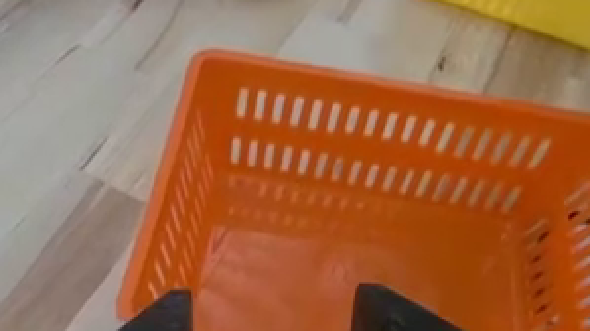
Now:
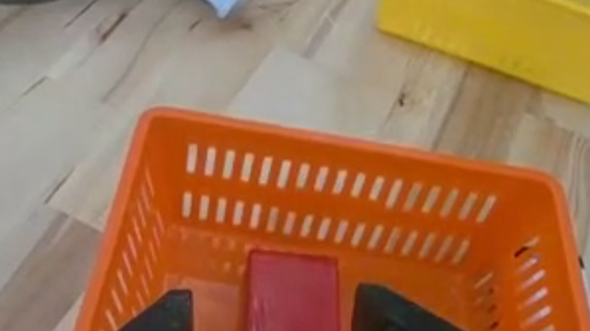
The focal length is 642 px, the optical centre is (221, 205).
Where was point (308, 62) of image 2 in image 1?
[344, 27]
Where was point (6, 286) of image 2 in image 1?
[44, 252]
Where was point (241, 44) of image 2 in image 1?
[275, 9]
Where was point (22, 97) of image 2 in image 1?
[56, 65]
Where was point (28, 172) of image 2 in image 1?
[63, 139]
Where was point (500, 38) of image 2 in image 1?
out of view
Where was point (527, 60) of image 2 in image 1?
[574, 20]
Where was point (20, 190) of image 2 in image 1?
[56, 157]
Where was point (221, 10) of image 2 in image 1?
out of view
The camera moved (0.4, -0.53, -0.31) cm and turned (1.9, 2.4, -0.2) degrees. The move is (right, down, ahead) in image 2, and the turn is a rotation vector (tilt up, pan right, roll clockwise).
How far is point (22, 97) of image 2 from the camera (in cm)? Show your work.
Same point in image 1: (56, 65)
Lens distortion: small
Corrected for the turn = (56, 65) rotated by (-1.9, -2.4, 0.2) degrees = (29, 85)
Parallax in y = 85 - 97 = -12 px
Pixels from centre = 85 - 205 = -120 px
Depth = (focal length · move down - pixels from centre · move ahead) / parallax = (642 · (-0.53) - (-120) · (-0.31)) / (-12) = (-340.26 - 37.2) / (-12) = -377.46 / (-12) = 31.5 cm
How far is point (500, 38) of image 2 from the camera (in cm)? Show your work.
Same point in image 1: out of view, so can't triangulate
Depth by eye ≈ 32.9 cm
